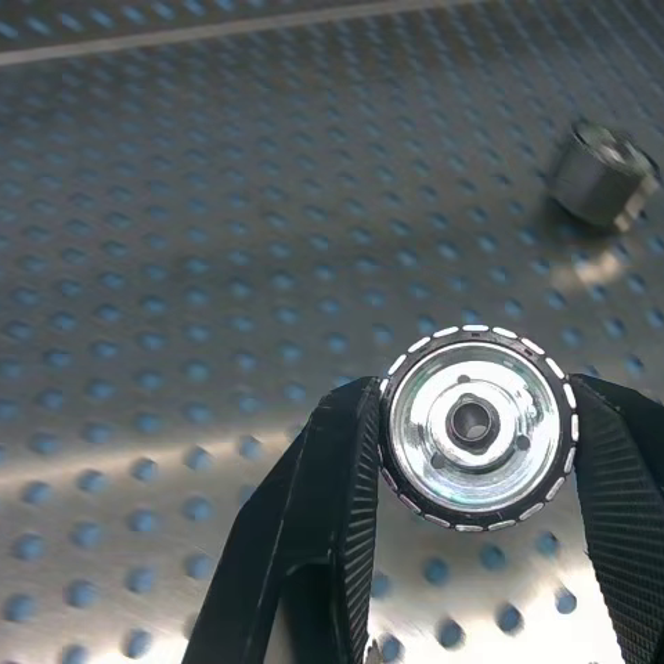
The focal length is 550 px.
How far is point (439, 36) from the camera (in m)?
0.31
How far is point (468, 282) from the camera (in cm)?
21.6
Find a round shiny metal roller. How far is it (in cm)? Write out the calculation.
Position in the image: (479, 436)
Edges: (479, 325), (479, 530)
Span in the image = 530 - 325 = 205 px
True span ≈ 3.6 cm
Depth = focal length * true span / span in the image = 550 * 3.6 / 205 = 9.7 cm
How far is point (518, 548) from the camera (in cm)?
16.0
